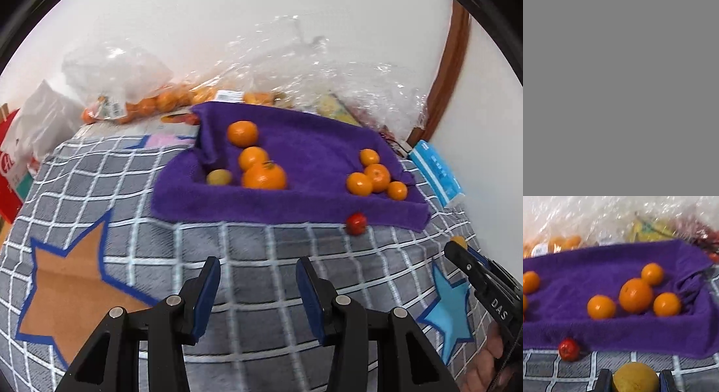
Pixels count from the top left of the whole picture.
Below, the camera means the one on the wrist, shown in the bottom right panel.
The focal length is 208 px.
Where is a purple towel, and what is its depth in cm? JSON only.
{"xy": [571, 268], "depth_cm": 36.8}
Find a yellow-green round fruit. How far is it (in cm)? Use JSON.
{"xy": [636, 389], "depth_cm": 10.4}
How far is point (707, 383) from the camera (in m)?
0.171
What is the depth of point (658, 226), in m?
0.361
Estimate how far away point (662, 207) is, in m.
0.335
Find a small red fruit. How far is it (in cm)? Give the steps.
Location: (569, 349)
Opposite edges: (569, 338), (569, 361)
Apparent span = 361 − 338 = 23 px
Actual span ≈ 2.4 cm
Distance from the camera = focal length × actual span ÷ apparent span = 208 × 2.4 ÷ 23 = 21.7 cm
